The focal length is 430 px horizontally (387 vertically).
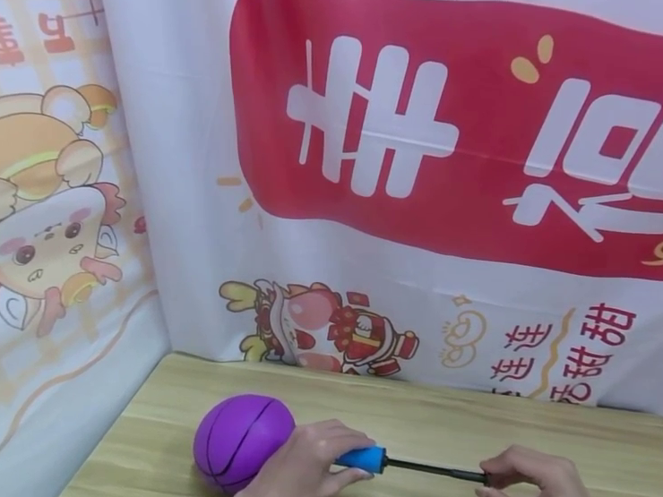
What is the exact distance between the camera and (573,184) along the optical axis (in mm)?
507

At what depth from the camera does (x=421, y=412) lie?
68.0 centimetres

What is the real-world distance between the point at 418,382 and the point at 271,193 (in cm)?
44.8

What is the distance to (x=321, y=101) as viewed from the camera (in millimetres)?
513

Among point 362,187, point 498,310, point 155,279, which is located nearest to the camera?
point 362,187

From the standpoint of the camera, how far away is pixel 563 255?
22.55 inches

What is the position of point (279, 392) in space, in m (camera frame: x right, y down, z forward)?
(-0.087, 0.268, 0.716)

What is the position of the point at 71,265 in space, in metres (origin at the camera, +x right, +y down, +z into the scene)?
(-0.334, 0.025, 0.564)

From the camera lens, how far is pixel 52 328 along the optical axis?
543mm

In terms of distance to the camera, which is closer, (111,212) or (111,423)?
(111,212)

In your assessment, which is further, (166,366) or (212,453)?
(166,366)

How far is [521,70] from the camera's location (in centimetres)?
45.5

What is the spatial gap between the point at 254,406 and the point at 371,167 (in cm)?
36.2

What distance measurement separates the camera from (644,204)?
509mm

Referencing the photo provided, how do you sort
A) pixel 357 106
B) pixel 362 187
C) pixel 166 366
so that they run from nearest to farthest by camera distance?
1. pixel 357 106
2. pixel 362 187
3. pixel 166 366

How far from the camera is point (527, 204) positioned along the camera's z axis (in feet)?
1.738

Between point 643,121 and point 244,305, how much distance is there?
61.4 centimetres

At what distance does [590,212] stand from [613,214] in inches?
1.09

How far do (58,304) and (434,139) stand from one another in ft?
1.673

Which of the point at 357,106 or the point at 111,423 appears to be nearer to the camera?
the point at 357,106

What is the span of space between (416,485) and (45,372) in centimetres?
50.9

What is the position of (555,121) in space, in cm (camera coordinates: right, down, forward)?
(24.9, -15.7, 47.7)

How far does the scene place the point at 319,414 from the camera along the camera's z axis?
2.207 feet
